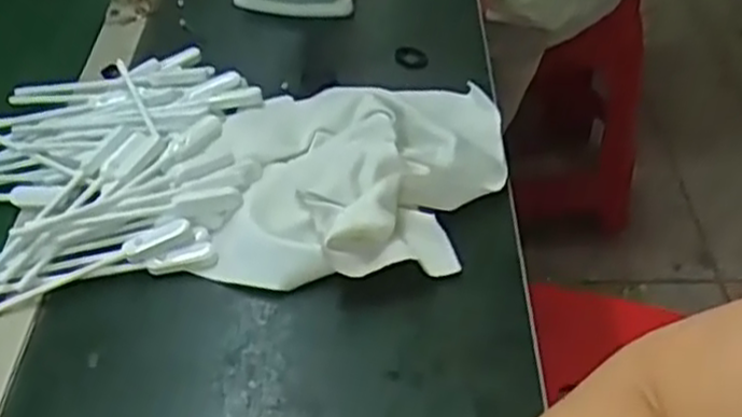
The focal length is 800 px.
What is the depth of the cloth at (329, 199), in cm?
53.5
